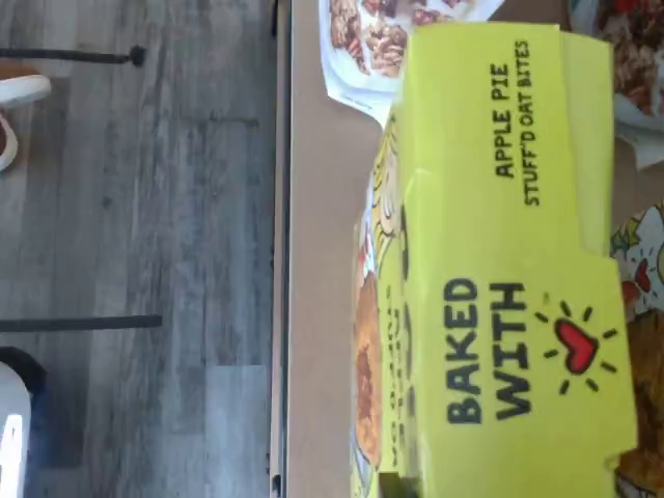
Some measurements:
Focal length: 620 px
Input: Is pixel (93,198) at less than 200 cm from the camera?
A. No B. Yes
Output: B. Yes
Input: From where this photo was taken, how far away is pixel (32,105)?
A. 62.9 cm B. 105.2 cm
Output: B. 105.2 cm
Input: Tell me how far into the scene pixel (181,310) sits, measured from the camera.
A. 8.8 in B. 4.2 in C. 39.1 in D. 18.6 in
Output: C. 39.1 in
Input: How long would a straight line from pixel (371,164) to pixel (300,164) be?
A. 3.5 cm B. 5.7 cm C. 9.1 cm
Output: A. 3.5 cm
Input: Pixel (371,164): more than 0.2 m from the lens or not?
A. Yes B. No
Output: A. Yes
